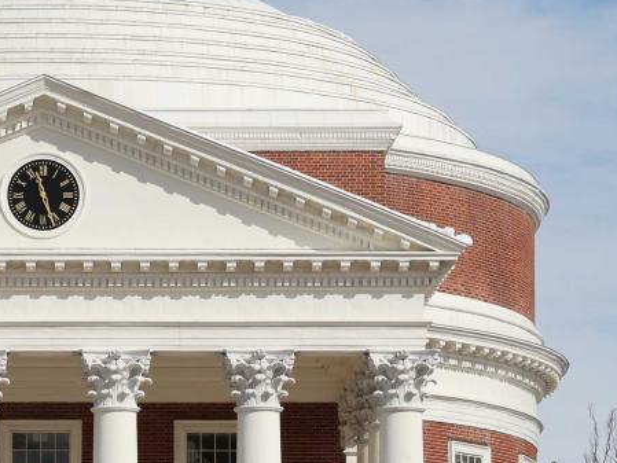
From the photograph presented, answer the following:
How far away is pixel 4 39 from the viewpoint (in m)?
76.3

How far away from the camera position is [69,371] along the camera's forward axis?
222 feet

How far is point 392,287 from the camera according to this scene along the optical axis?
205 feet

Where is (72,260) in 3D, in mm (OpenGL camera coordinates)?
(-4799, -586, -61896)

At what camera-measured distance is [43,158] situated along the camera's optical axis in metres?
62.8

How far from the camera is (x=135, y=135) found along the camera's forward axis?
2457 inches

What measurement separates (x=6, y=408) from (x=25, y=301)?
21.4 feet

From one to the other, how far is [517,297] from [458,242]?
581 inches

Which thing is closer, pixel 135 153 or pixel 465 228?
pixel 135 153

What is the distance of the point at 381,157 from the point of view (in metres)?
67.8

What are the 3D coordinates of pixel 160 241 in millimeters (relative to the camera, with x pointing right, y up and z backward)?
(-3044, -197, -62483)

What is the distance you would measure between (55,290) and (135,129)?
3.68 meters

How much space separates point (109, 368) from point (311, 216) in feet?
16.9

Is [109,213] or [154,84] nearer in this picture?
[109,213]

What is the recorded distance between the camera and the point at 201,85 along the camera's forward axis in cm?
7617

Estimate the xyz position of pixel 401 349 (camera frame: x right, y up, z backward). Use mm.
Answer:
(1912, -2419, -62244)

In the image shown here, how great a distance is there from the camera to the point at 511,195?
7660 centimetres

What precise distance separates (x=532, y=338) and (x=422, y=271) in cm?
1495

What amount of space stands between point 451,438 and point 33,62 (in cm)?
1416

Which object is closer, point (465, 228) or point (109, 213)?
point (109, 213)

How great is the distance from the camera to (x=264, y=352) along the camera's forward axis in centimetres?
6218
